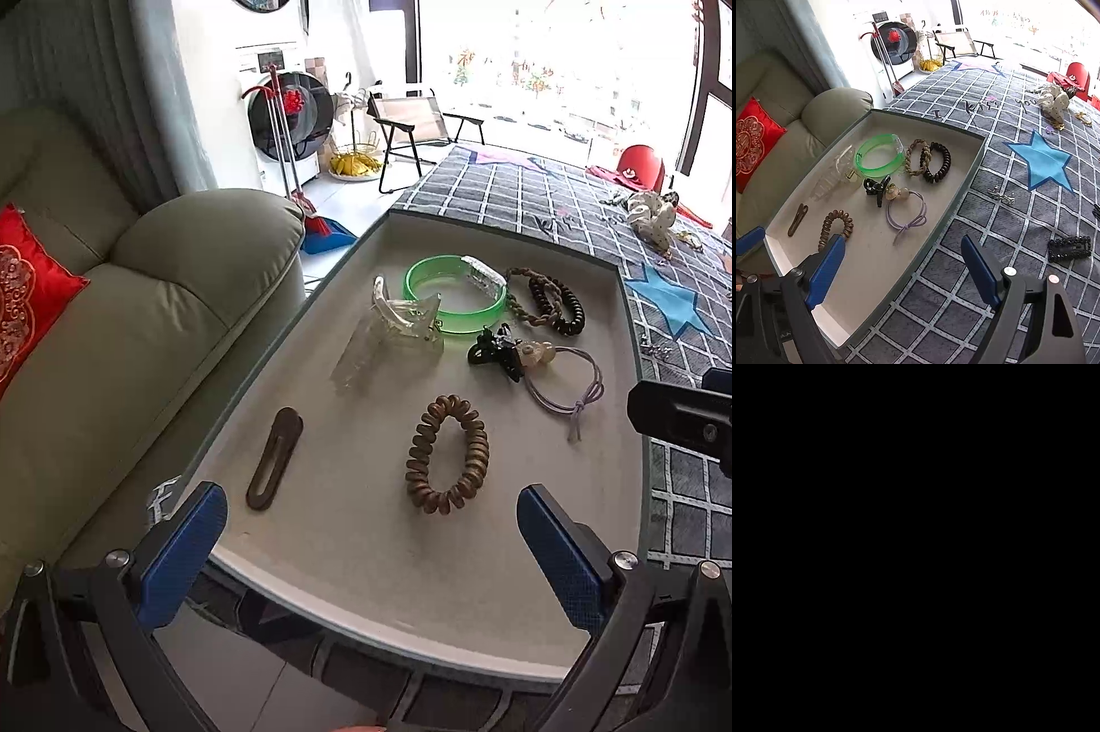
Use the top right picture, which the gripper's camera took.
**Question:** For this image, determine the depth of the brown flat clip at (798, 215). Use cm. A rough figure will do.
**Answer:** 22 cm

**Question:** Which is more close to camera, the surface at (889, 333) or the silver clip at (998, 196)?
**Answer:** the surface at (889, 333)

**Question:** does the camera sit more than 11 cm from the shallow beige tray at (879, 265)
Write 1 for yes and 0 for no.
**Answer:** 1

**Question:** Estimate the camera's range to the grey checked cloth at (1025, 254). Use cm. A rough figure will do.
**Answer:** 15 cm

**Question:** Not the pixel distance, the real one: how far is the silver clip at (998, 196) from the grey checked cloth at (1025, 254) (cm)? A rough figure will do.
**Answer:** 8 cm

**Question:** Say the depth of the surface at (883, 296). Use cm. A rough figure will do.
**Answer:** 15 cm

